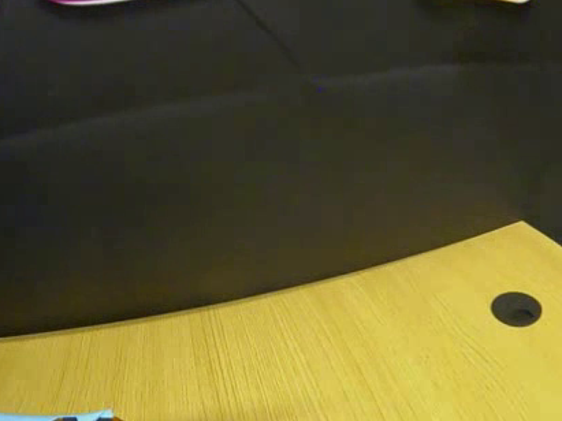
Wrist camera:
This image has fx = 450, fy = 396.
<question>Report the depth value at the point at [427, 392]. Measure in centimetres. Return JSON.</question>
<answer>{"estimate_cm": 29.7}</answer>
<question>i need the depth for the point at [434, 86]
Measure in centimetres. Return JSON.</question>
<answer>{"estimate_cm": 36.1}</answer>
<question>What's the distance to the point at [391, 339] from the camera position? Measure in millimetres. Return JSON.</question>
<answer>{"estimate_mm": 362}</answer>
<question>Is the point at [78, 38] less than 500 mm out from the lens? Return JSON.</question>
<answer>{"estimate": true}</answer>
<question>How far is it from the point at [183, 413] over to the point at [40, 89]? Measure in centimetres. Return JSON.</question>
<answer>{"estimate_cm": 28.9}</answer>
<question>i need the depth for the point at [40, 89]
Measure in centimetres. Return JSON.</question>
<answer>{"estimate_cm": 25.0}</answer>
